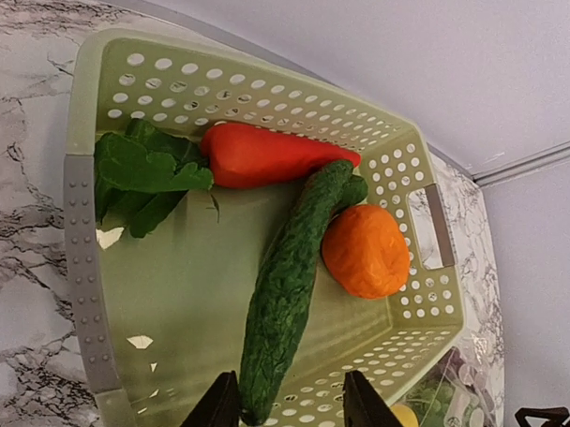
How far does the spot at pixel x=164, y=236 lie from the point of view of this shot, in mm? 187
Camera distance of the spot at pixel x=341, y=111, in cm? 23.5
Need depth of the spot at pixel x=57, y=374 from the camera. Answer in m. 0.125
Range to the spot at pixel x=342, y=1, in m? 0.268
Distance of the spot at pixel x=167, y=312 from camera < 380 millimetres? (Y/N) Y.
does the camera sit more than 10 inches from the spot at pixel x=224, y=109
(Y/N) N.
